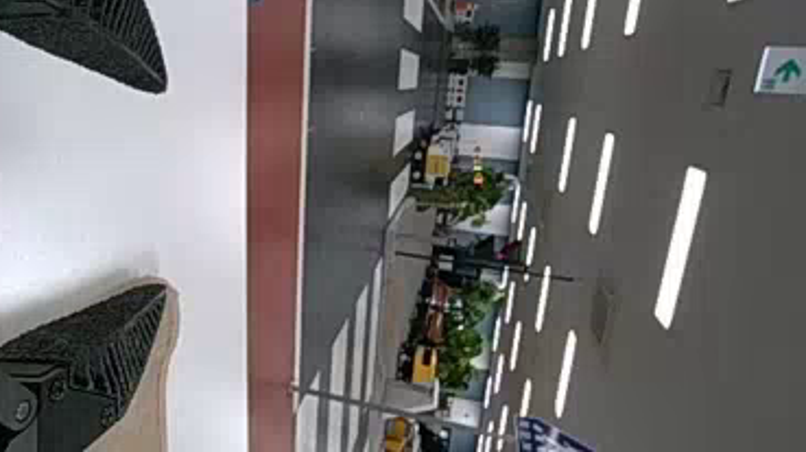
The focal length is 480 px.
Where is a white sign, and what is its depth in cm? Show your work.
Location: (780, 75)
Edge pixels: (779, 46), (779, 92)
Size in the image = 92 - 46 = 46 px
True size ≈ 22.5 cm
Depth = focal length * true size / size in the image = 480 * 22.5 / 46 = 234.8 cm
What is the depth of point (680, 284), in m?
3.554
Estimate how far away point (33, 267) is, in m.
0.291
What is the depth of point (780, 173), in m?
2.566
